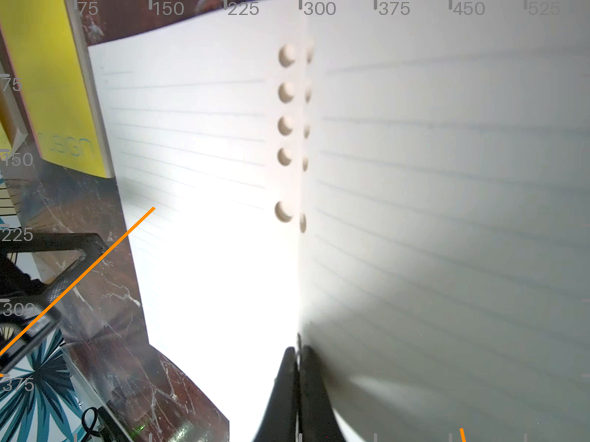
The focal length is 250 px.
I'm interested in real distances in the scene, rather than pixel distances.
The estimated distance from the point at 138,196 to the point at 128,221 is 32 millimeters.
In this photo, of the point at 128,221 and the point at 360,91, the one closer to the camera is the point at 360,91.
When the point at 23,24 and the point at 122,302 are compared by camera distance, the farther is the point at 122,302.
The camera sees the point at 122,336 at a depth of 276 millimeters.
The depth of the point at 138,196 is 161 millimeters.
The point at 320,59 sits 70 millimeters from the camera.
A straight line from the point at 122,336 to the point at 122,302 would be 59 millimeters long.
